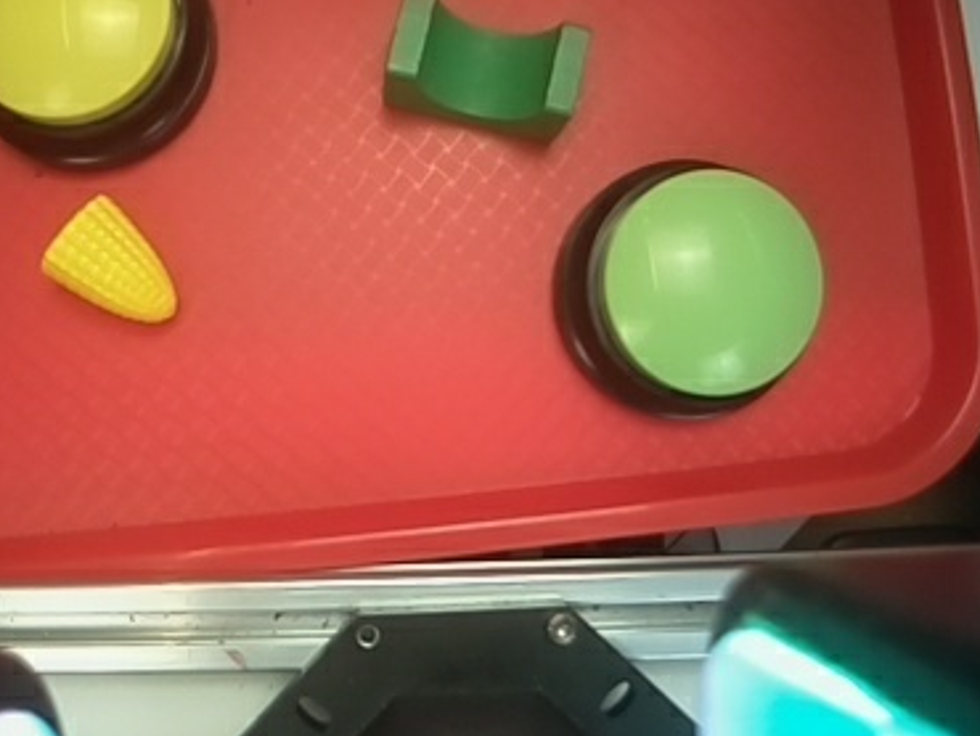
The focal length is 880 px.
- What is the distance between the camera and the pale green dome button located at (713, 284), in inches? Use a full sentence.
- The pale green dome button located at (713, 284) has a depth from the camera of 9.8 in.
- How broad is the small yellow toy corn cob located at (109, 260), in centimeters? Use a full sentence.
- The real-world width of the small yellow toy corn cob located at (109, 260) is close to 2.6 cm.
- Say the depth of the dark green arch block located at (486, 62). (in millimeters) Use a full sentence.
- Measured from the camera, the dark green arch block located at (486, 62) is 269 mm away.
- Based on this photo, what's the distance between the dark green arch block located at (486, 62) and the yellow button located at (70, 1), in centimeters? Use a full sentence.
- The distance from the dark green arch block located at (486, 62) to the yellow button located at (70, 1) is 12.6 cm.
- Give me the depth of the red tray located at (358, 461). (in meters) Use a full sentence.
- The red tray located at (358, 461) appears at a camera distance of 0.286 m.
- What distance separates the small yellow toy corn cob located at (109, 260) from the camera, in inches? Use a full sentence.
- The range from the camera to the small yellow toy corn cob located at (109, 260) is 10.6 in.
